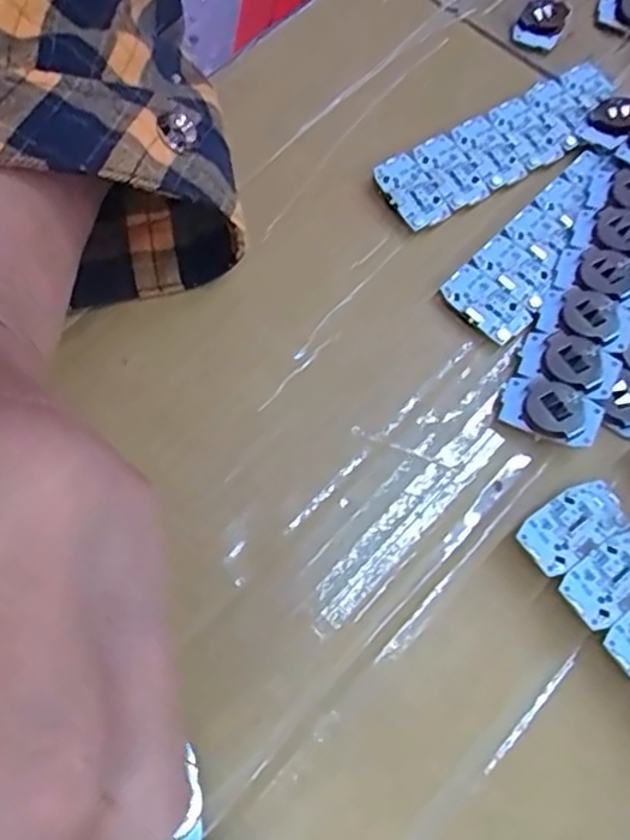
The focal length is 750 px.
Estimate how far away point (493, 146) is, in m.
0.276
